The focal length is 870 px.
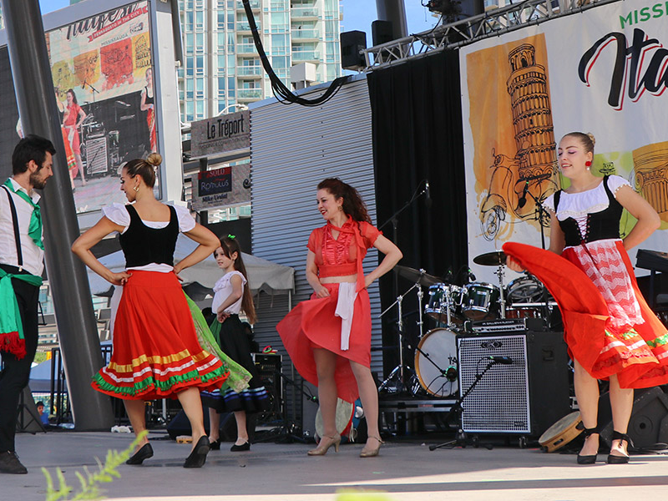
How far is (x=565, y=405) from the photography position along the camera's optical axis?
5407mm

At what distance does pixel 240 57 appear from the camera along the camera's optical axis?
73.5 m

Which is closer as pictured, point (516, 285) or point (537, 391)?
point (537, 391)

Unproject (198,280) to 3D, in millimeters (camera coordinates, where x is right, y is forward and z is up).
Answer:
(-1436, 9120, -323)

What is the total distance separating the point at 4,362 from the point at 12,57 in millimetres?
4591

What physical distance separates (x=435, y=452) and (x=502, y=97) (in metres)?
3.98

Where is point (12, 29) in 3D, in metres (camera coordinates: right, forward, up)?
(-2.84, 7.51, 1.96)

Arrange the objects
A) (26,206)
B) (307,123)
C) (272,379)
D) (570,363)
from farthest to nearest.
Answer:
(307,123) → (272,379) → (570,363) → (26,206)

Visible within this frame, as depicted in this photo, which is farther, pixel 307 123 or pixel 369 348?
pixel 307 123

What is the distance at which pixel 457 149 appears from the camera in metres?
8.41

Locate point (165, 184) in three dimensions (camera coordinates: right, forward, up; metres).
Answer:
(-2.61, 13.32, 1.02)

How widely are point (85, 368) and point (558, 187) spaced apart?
4.50 metres

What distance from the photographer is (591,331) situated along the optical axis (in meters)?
4.05

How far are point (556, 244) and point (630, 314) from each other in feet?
1.64

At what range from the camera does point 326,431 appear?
15.8 ft

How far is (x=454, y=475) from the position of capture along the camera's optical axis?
3.52 m

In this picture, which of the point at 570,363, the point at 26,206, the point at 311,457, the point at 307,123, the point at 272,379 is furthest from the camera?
the point at 307,123

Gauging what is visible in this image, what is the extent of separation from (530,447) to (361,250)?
1693mm

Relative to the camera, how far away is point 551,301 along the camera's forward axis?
229 inches

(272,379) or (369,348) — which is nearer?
(369,348)

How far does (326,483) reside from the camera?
3.22 m

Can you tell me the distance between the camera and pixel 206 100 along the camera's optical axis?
74.1m

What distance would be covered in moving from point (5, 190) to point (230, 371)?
5.57 ft
